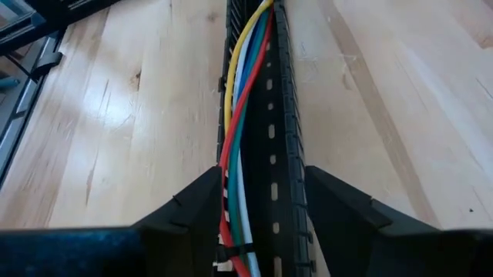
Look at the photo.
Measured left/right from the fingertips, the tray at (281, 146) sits 1.7 cm right.
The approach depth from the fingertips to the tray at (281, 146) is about 7.8 cm.
